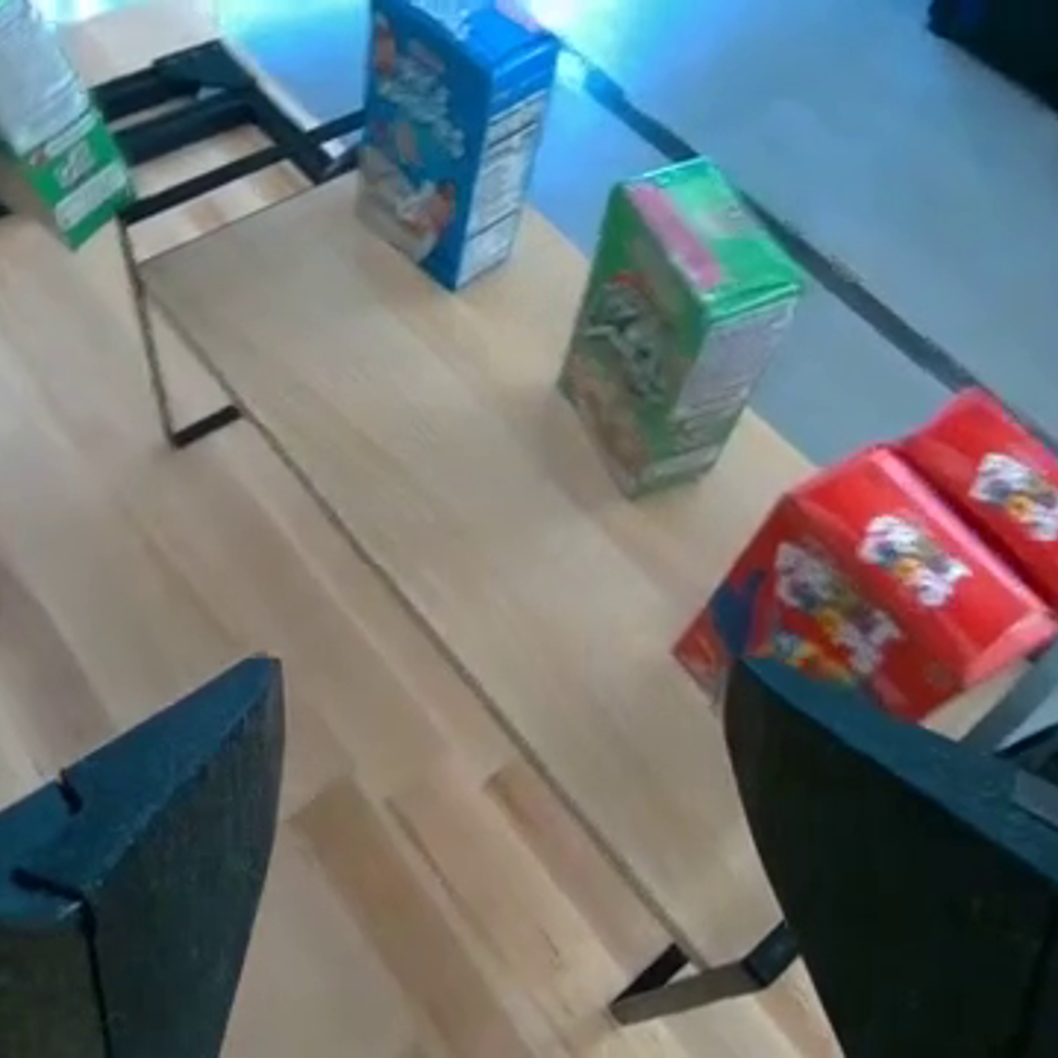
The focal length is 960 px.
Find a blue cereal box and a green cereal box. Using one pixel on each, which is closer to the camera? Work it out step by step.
Blue cereal box: pixel (462, 57), depth ≈ 38.3 cm
Green cereal box: pixel (692, 292), depth ≈ 32.8 cm
Comparison: 32.8 < 38.3
Closer to the camera: green cereal box
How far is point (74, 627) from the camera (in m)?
0.524
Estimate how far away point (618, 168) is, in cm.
211.1
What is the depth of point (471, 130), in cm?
40.1
